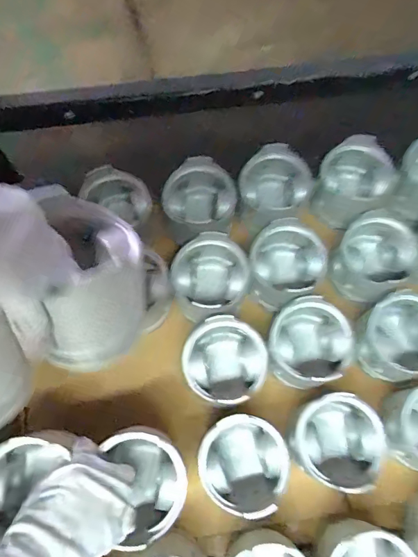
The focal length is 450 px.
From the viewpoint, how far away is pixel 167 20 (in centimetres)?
206.0

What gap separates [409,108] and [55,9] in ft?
5.507

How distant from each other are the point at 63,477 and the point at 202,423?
26.9 centimetres

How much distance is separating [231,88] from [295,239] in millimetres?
230

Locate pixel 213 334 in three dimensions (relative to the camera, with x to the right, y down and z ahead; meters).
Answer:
(0.006, 0.076, 0.609)

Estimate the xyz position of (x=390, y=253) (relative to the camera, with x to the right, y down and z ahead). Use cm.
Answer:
(25.5, -3.5, 62.9)

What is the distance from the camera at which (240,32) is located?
1878 mm

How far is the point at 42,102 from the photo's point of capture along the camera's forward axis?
1.724 ft

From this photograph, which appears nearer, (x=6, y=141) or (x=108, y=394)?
(x=6, y=141)

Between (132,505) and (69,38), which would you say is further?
(69,38)

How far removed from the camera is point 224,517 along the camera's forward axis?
0.580 meters

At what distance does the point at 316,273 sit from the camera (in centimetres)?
62.6

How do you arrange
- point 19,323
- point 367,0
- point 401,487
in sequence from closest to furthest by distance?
point 19,323, point 401,487, point 367,0

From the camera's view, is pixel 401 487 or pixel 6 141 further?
pixel 401 487

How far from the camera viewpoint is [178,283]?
2.034 feet

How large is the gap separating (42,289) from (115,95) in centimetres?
31.0

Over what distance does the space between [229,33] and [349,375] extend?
5.762 feet

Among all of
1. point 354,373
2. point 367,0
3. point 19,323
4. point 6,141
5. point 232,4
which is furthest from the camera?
point 232,4

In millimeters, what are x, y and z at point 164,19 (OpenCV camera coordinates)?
(-208, -1206, 2080)

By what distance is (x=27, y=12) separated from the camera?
1809mm

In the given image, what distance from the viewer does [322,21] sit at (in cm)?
154.2

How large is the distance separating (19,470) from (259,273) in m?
0.366

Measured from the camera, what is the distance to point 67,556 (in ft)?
1.201
